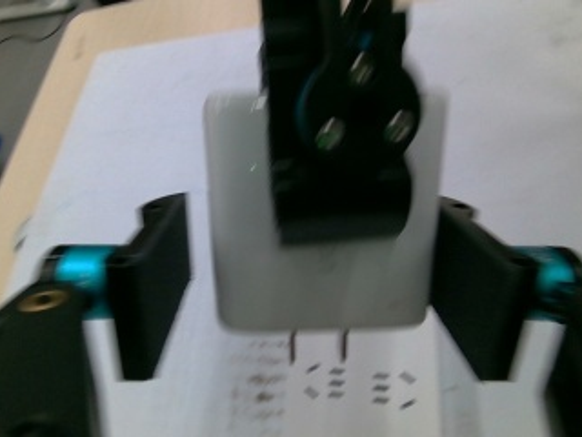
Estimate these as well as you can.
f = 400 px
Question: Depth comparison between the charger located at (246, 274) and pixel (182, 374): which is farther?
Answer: pixel (182, 374)

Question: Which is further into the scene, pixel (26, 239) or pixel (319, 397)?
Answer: pixel (26, 239)

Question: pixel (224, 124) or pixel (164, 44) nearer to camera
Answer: pixel (224, 124)

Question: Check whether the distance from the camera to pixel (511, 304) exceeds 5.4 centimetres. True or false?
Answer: true

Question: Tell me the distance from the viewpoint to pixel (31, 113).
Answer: 44.9 centimetres

